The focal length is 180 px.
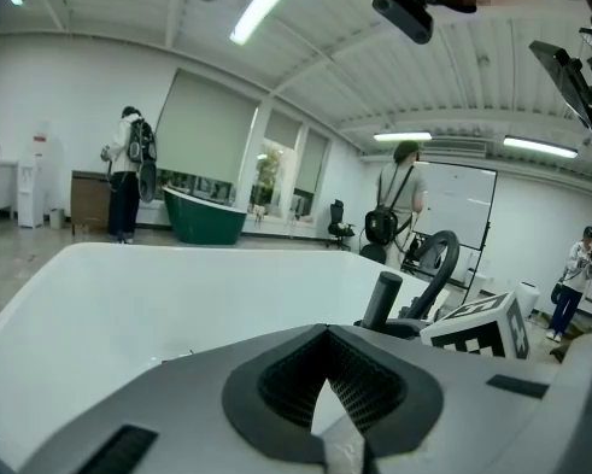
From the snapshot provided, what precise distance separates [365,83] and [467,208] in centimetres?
234.4

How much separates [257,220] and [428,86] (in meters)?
3.640

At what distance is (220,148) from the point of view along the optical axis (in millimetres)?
2968

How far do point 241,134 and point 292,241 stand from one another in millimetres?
2338

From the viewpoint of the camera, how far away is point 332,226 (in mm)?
4185

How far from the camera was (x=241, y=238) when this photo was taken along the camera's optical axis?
330.5 centimetres

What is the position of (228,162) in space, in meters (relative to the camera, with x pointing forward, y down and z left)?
(3.124, -1.334, 1.239)

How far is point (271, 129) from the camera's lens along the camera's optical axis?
3.294 meters

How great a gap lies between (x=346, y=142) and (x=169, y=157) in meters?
3.893

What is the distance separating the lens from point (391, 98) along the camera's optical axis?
2.289 meters

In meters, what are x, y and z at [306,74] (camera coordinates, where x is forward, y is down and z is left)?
(2.109, -2.345, -0.073)

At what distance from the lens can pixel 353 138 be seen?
4.000 metres

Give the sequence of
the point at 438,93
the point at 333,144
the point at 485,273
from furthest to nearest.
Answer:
the point at 333,144
the point at 485,273
the point at 438,93

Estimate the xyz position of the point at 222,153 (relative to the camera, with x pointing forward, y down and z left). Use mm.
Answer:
(3019, -1454, 1327)

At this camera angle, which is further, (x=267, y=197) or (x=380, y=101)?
(x=267, y=197)

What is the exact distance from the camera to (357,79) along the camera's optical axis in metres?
2.123

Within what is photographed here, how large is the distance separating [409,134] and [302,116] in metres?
2.193

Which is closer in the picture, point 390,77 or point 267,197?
point 390,77

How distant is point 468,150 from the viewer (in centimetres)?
231.7

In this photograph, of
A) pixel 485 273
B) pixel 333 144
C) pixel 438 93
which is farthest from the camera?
pixel 333 144

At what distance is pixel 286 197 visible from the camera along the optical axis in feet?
12.724

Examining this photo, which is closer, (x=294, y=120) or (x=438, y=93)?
(x=438, y=93)

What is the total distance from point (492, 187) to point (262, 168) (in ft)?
11.915
